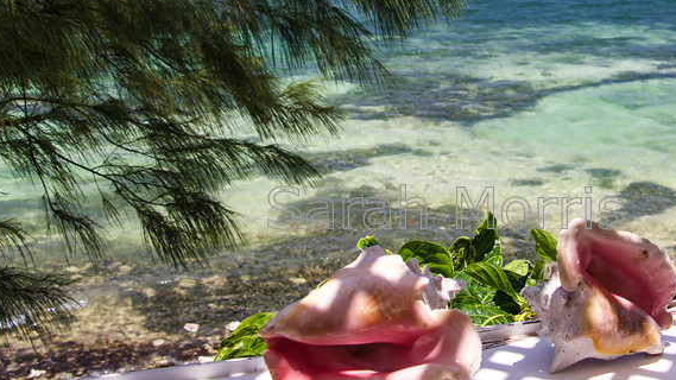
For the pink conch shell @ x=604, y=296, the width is 0.15 meters.
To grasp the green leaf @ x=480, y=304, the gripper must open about 0.05 meters.
